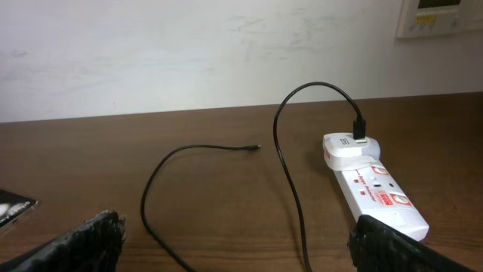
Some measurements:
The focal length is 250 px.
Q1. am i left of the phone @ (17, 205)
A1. no

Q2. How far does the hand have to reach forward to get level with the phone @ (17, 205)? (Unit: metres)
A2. 0.212

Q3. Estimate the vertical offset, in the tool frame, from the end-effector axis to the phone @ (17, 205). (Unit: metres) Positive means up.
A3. -0.173

